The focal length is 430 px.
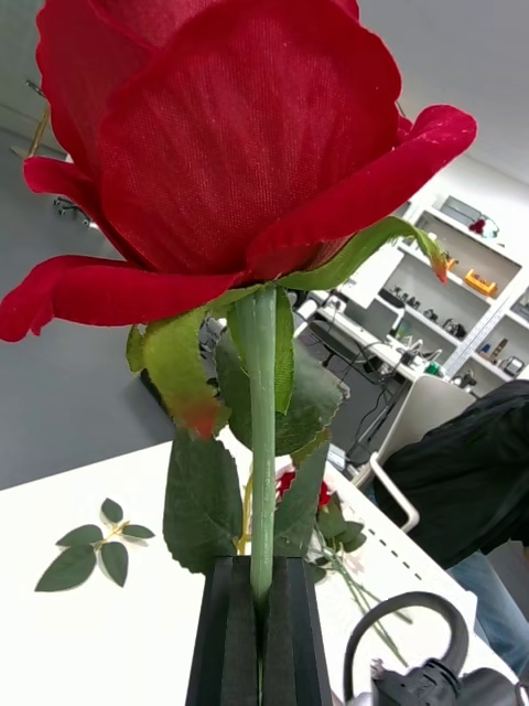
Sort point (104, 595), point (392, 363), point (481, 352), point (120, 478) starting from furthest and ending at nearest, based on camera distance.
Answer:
point (481, 352)
point (392, 363)
point (120, 478)
point (104, 595)

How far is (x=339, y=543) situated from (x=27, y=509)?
1.554 ft

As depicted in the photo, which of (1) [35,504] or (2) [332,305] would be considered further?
(2) [332,305]

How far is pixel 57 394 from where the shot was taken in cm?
192.7

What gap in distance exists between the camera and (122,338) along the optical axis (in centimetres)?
264.8

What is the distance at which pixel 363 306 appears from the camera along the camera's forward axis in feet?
9.421

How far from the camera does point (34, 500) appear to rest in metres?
0.550

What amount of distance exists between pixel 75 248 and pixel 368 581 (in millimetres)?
3412

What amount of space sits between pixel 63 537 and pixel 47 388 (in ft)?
5.148

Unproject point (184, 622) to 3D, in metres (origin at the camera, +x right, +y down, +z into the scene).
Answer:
(-0.094, 0.327, 0.519)

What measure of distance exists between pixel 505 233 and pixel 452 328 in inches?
47.34

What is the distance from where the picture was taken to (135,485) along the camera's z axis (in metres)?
0.663

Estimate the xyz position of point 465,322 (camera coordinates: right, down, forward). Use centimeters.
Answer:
(245.7, -36.9, 520.2)

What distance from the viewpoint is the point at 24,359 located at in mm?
2004

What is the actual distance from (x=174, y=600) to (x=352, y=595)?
312 millimetres

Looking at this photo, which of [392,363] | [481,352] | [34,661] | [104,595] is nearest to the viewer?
[34,661]

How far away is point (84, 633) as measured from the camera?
17.72 inches

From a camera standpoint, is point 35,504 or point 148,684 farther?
point 35,504

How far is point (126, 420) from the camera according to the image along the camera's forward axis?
2021 mm

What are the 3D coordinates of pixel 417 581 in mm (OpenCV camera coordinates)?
(264, 390, 729)

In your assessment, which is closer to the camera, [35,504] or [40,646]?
[40,646]

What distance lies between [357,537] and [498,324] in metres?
5.022

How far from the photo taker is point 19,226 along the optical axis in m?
3.222
